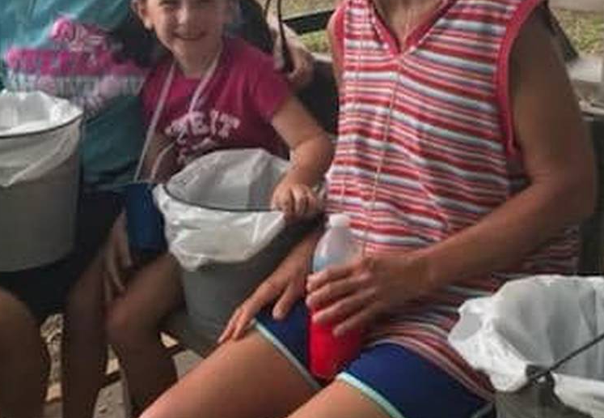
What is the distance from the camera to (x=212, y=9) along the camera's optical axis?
2.22 meters

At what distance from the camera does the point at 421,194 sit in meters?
1.81

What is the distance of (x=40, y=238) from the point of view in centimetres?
215

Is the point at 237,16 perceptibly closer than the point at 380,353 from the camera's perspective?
No

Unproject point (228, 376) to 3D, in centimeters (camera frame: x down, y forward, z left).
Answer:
(29, 183, 13)

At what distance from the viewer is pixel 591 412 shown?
49.2 inches

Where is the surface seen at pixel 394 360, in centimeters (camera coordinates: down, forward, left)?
(24, 167, -15)

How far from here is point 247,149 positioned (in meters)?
2.24

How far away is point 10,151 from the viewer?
2.01m

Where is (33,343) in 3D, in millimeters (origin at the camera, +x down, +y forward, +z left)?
(279, 2179, 561)

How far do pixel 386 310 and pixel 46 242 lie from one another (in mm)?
813

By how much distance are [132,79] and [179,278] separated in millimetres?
478

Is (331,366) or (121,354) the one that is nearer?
(331,366)

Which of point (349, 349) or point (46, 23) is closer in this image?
point (349, 349)

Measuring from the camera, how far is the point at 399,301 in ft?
5.59

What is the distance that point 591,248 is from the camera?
1954 mm

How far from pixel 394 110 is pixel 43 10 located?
0.97m

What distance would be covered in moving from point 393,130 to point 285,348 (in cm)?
43

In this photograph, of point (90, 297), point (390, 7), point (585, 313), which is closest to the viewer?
point (585, 313)

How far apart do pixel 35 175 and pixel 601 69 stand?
2599mm

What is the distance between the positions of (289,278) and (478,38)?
0.56 metres

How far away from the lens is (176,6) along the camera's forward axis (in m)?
2.18

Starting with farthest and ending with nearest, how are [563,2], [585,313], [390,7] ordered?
[563,2], [390,7], [585,313]
